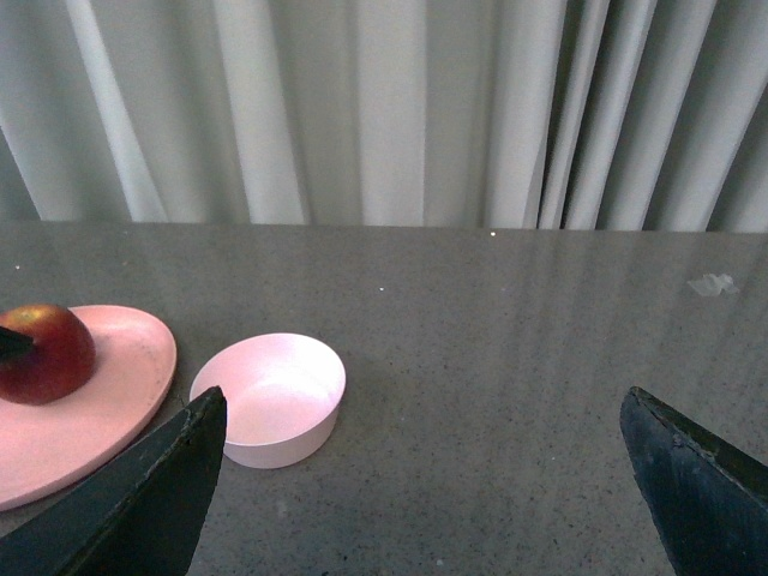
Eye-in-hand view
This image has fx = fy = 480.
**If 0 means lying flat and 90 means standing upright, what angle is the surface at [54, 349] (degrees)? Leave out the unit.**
69

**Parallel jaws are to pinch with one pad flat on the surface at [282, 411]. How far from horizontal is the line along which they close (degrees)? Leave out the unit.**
89

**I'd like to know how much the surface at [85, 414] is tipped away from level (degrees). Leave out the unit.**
1

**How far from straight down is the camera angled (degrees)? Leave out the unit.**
58

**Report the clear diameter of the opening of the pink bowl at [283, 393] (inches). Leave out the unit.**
4

